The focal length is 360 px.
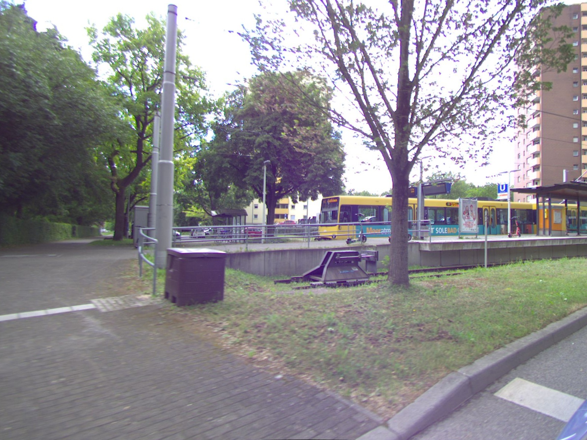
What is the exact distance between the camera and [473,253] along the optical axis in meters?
17.0

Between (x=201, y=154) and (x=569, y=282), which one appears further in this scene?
(x=201, y=154)

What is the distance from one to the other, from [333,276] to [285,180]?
18.2 meters

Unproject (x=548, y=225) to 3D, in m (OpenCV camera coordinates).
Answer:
(16.78, 0.34, 23.30)

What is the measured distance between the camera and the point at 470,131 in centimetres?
599

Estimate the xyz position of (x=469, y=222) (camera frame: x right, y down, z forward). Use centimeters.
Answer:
(1000, 13, 2035)

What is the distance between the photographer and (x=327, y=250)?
13850mm

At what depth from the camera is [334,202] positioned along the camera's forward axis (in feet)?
71.3

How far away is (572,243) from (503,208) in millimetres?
6799

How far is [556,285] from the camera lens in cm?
657

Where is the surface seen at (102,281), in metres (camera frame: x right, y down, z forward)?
(-3.77, 1.17, 7.39)

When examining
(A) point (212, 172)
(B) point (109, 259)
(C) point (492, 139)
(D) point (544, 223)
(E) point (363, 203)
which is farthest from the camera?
(A) point (212, 172)

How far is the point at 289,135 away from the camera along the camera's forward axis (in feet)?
25.6

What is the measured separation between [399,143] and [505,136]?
254 centimetres

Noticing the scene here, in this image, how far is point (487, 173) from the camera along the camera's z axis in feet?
93.6

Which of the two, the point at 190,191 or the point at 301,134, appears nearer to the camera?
the point at 301,134

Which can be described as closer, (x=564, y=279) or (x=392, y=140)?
(x=392, y=140)

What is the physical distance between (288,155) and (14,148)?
54.6ft

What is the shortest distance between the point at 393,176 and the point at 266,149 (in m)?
21.2

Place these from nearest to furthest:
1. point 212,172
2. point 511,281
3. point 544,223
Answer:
point 511,281 → point 544,223 → point 212,172

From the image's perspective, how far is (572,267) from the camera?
352 inches

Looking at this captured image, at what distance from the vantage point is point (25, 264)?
9.48 metres

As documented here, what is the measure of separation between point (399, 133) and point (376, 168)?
1887 mm
